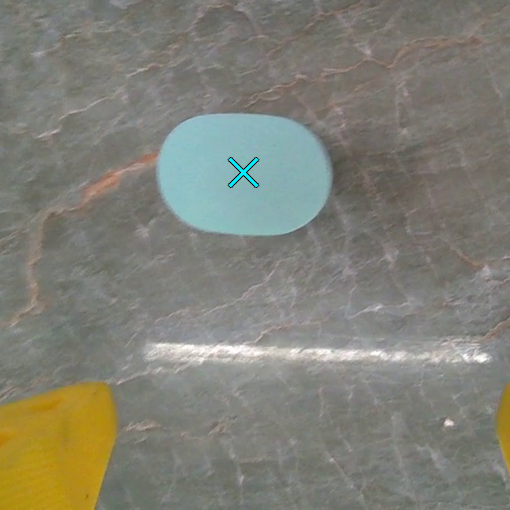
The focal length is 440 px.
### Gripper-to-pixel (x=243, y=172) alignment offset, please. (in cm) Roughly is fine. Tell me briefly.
That's 2 centimetres to the left and 3 centimetres up.

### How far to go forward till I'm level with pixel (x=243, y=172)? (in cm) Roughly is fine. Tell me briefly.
Estimated 7 centimetres.

